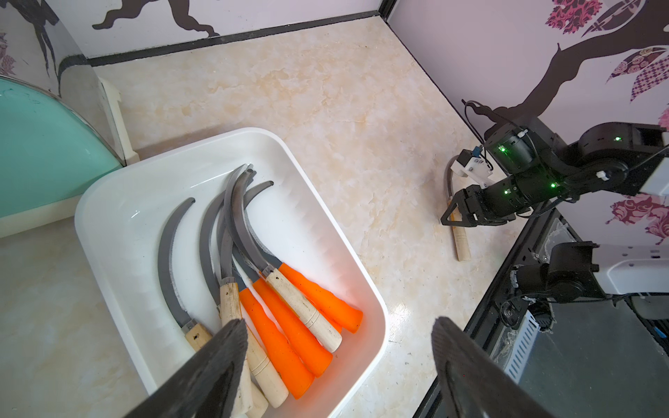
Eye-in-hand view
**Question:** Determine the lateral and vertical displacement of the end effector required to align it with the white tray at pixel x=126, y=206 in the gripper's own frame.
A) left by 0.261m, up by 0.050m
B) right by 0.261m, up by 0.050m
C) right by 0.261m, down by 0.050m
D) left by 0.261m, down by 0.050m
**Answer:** D) left by 0.261m, down by 0.050m

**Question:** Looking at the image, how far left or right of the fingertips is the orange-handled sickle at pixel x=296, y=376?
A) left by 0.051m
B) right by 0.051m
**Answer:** A) left by 0.051m

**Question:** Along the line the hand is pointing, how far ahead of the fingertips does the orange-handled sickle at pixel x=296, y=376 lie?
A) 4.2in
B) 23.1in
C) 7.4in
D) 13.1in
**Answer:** A) 4.2in

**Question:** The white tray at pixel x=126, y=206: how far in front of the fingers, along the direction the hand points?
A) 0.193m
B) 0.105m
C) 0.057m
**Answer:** A) 0.193m

